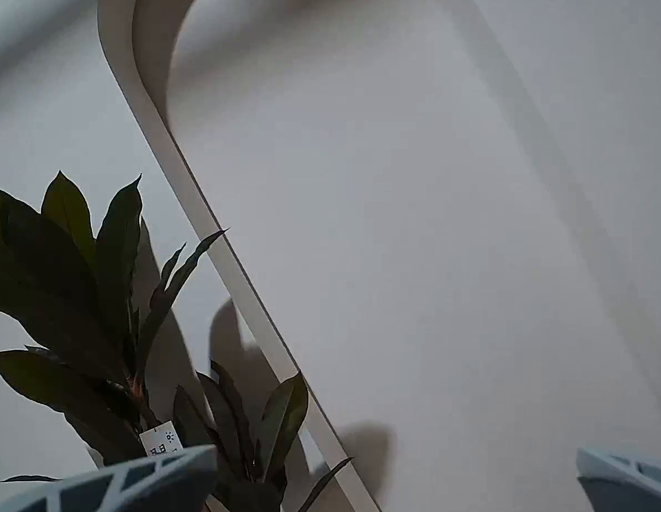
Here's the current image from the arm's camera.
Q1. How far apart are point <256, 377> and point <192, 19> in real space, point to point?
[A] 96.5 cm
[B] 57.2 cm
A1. A

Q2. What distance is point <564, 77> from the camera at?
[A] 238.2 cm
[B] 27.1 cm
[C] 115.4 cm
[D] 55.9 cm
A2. C

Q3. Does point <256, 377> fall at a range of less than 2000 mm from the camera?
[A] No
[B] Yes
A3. B

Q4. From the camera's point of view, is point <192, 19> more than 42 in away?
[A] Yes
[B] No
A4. A

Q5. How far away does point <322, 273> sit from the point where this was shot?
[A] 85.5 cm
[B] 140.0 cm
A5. B

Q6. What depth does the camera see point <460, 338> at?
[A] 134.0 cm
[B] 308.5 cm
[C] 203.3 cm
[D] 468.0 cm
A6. A

